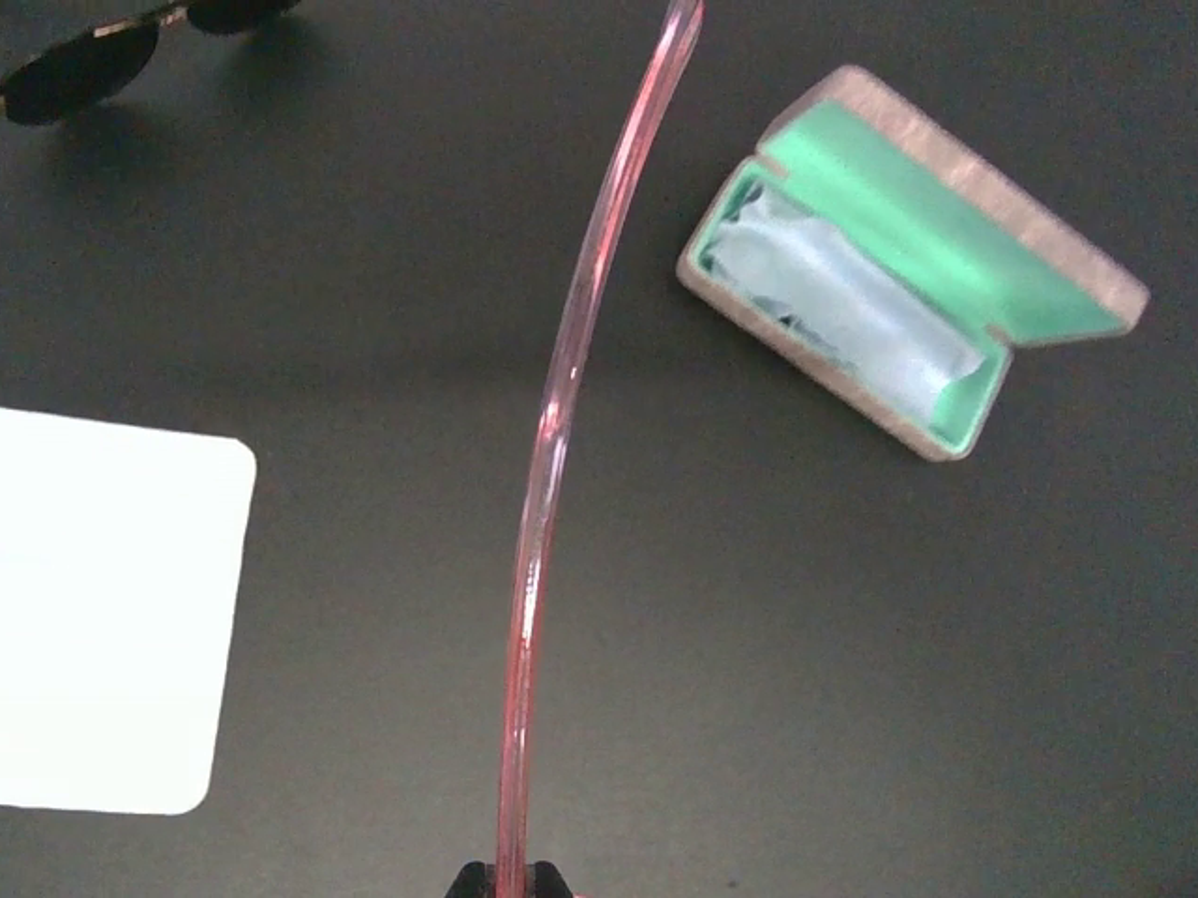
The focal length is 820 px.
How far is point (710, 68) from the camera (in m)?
0.39
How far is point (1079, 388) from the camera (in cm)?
41.0
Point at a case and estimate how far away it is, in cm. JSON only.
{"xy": [908, 197], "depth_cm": 33.1}
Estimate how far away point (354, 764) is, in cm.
31.0
